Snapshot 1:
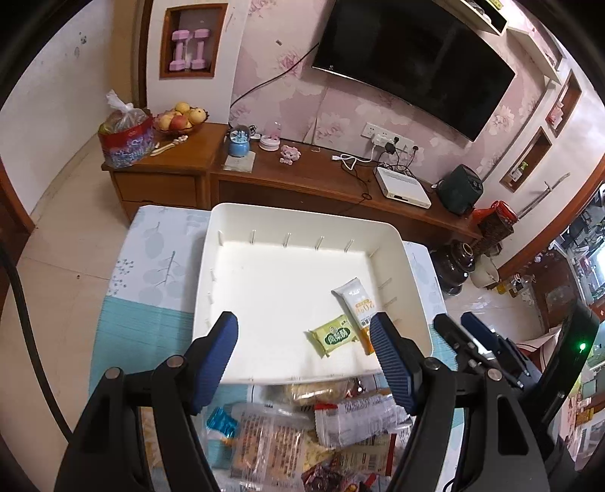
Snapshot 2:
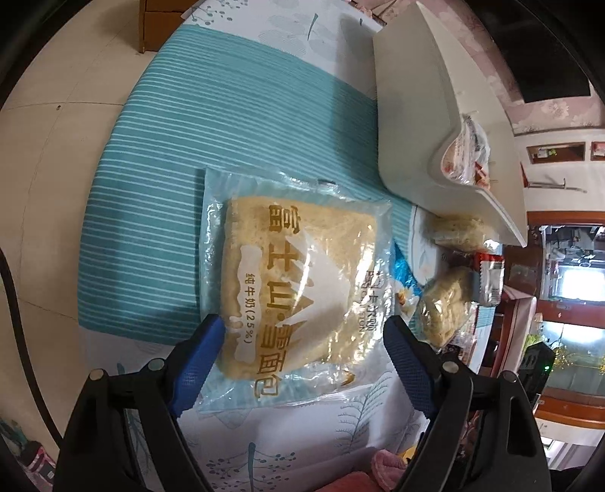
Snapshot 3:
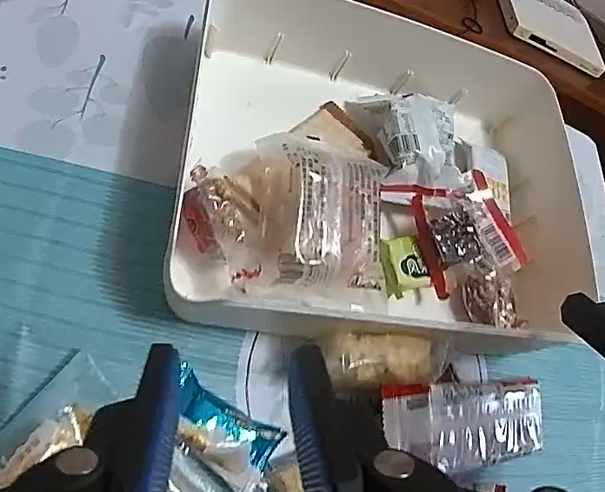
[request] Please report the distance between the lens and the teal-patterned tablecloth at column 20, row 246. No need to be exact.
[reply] ~319 mm
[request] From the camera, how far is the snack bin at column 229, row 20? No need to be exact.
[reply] ~397 mm
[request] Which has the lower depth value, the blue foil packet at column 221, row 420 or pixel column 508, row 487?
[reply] the blue foil packet at column 221, row 420
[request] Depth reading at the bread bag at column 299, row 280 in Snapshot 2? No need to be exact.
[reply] ~118 mm
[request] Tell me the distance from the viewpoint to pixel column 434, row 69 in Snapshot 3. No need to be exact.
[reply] ~449 mm
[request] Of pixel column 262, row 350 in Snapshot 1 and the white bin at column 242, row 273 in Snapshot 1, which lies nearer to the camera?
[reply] pixel column 262, row 350 in Snapshot 1
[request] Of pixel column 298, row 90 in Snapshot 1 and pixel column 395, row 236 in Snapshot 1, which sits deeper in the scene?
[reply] pixel column 298, row 90 in Snapshot 1
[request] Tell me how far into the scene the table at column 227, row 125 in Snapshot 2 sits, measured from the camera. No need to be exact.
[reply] ~127 mm
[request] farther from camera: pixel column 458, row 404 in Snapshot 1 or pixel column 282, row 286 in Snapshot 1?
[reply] pixel column 282, row 286 in Snapshot 1
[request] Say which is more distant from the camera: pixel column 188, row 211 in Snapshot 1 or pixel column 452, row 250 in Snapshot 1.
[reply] pixel column 452, row 250 in Snapshot 1
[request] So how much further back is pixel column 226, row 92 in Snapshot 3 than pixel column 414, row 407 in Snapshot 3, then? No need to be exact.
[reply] ~113 mm
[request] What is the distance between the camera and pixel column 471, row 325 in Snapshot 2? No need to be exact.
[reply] ~278 mm
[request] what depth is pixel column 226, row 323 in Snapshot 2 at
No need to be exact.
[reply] ~107 mm
